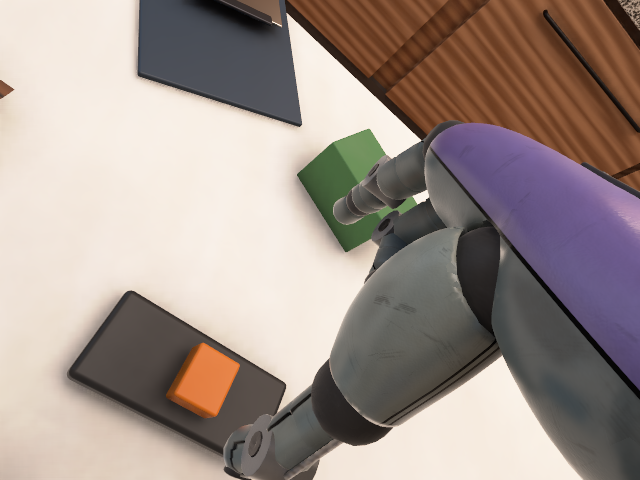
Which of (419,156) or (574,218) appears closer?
(574,218)

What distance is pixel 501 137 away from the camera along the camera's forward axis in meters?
0.101

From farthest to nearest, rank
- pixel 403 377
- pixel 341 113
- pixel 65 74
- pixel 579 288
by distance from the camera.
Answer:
pixel 341 113 > pixel 65 74 > pixel 403 377 > pixel 579 288

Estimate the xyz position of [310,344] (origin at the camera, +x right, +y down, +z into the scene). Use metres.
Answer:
(-0.008, 0.086, 0.350)

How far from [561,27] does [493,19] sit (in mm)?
229

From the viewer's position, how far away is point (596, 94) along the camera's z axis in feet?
5.278

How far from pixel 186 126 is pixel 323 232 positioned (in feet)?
0.502

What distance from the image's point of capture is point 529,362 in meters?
0.064

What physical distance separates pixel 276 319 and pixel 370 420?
0.819 ft

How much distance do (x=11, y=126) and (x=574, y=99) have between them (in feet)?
6.141

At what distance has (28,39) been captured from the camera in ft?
1.004

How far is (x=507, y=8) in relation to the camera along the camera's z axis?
1.492 m

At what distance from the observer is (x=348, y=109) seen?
1.648ft

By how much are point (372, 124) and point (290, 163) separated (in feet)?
0.513

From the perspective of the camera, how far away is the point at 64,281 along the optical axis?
262 millimetres

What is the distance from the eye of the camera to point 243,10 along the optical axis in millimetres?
419

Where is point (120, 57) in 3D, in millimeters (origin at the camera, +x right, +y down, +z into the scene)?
(-162, -148, 345)

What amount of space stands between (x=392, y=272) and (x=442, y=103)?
6.261ft

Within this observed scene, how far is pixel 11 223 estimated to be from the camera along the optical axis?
0.843ft

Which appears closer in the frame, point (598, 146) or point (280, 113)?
point (280, 113)

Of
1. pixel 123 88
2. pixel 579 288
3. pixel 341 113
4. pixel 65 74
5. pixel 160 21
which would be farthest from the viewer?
pixel 341 113

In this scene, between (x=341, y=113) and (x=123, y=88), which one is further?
(x=341, y=113)

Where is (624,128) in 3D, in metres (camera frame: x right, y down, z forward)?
(1.194, -0.437, 1.668)
